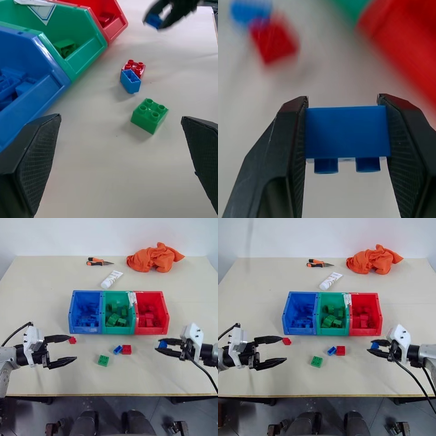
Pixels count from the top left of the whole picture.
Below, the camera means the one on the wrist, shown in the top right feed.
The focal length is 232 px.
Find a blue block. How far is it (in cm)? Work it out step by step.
Pixel: (346, 130)
Endpoints: (346, 107), (348, 159)
Size in the image = √((348 - 346)² + (159 - 107)²) = 52 px
True size ≈ 1.9 cm
Distance = focal length · true size / size in the image = 232 · 1.9 / 52 = 8.5 cm
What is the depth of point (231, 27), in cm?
21.1
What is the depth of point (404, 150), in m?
0.069
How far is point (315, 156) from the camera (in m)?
0.083
